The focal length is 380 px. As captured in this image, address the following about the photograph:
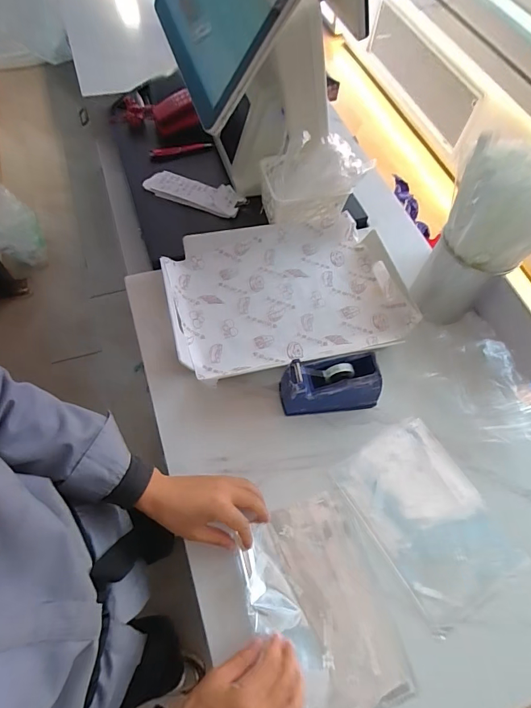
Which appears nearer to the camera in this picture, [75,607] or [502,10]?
[75,607]

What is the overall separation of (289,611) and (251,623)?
4.7cm

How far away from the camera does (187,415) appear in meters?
0.544

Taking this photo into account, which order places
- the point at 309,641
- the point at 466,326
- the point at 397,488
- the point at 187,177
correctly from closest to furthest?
the point at 309,641 → the point at 397,488 → the point at 466,326 → the point at 187,177

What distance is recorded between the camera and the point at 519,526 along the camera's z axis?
514 millimetres

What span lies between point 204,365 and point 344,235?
0.366 metres

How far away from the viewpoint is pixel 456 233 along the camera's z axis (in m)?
0.539

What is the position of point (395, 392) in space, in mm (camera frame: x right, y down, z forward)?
(197, 60, 596)

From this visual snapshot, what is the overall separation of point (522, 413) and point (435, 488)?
15.6 cm

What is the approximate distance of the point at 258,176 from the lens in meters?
0.729

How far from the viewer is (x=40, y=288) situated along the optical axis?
1.698 metres

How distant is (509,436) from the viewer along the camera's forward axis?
21.96 inches

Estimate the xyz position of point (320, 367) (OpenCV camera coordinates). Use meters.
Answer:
(0.074, 0.020, 0.526)

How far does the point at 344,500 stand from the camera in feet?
1.672

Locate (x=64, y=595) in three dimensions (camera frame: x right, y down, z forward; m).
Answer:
(-0.152, 0.182, 0.273)

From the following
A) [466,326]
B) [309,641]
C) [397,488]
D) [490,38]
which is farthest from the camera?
[490,38]

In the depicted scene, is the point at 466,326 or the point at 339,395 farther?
the point at 466,326

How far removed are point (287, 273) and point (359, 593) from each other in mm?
500

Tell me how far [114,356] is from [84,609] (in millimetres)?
1433

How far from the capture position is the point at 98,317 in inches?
63.67

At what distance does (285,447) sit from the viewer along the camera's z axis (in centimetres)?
53.7

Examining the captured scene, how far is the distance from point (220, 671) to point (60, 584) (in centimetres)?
20.3

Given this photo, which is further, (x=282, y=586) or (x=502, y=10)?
(x=502, y=10)
